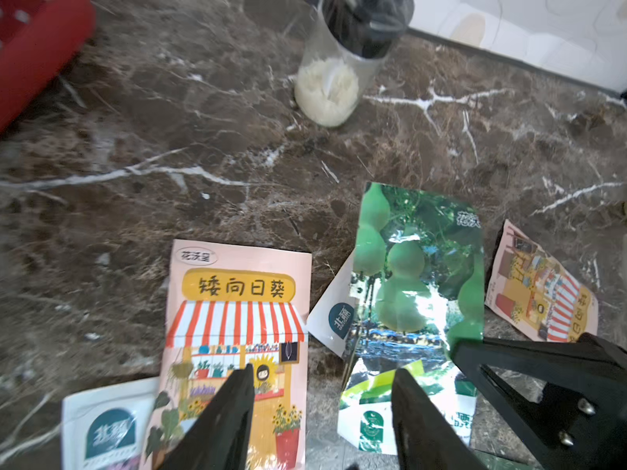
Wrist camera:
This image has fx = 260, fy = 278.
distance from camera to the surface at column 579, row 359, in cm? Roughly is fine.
15 centimetres

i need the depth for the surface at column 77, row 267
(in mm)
189 millimetres

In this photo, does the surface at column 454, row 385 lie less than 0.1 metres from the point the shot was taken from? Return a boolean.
False

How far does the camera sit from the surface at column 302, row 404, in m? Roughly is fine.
0.21 metres

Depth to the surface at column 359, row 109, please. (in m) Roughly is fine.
0.29 metres

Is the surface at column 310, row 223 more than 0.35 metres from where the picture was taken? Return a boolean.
False

